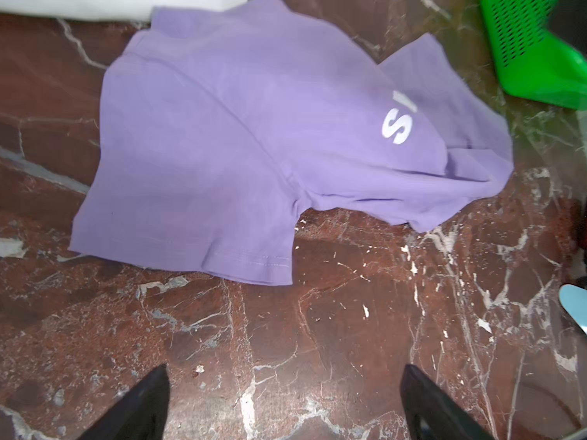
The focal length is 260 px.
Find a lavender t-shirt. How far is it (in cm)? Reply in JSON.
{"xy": [256, 122], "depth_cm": 22.7}
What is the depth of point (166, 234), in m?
0.209
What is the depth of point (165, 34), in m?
0.220
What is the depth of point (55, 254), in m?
0.180
